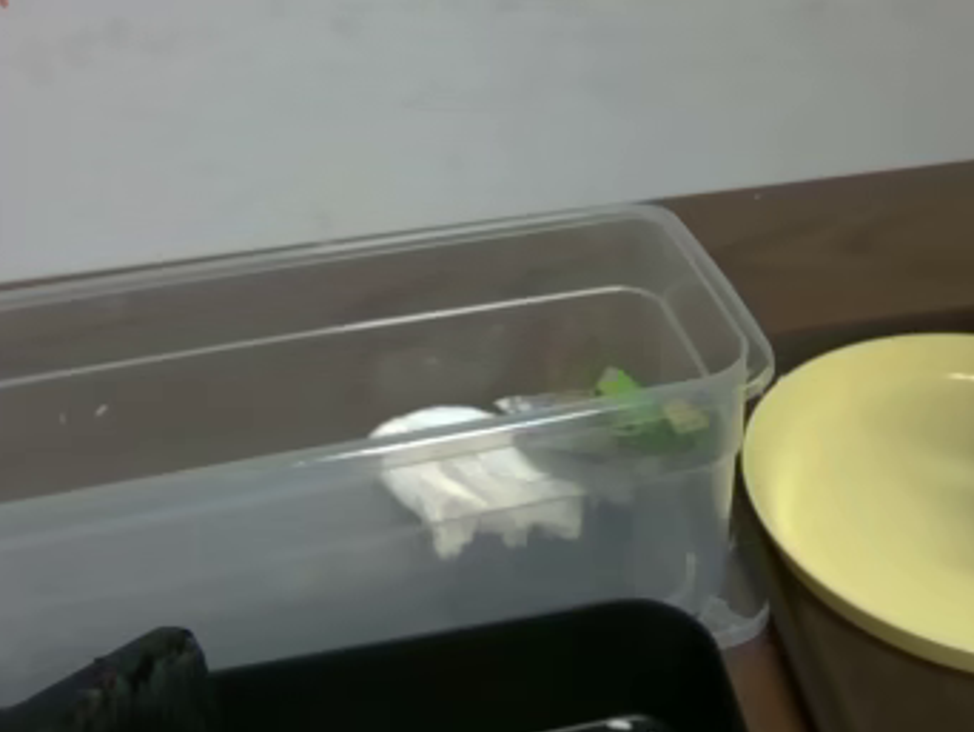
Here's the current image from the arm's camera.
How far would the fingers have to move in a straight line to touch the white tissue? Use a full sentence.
Measured at the fingertips, my distance to the white tissue is 6.6 in.
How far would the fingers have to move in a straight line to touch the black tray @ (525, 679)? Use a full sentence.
Measured at the fingertips, my distance to the black tray @ (525, 679) is 7.3 in.
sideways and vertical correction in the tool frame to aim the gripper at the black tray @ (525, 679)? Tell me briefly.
Shift 1.1 in left and 5.2 in down.
